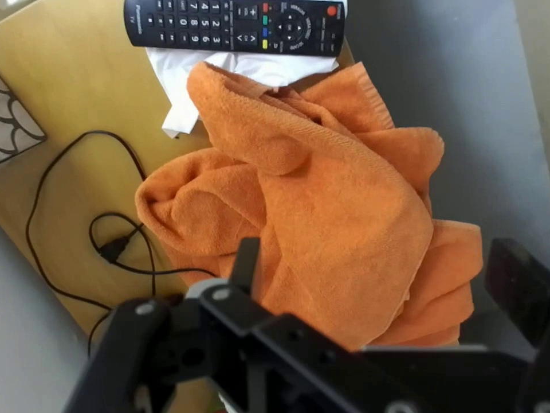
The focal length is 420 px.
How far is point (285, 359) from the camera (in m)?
0.084
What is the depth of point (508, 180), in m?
0.717
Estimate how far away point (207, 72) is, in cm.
33.8
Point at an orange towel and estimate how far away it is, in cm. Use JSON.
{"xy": [309, 178], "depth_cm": 39.8}
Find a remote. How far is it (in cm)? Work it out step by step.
Location: (250, 26)
Edges: (124, 19), (344, 29)
Apparent size = √((344 − 124)² + (29 − 19)²) = 220 px
Actual size ≈ 21.4 cm
Depth = focal length × actual size ÷ apparent size = 420 × 21.4 ÷ 220 = 40.9 cm
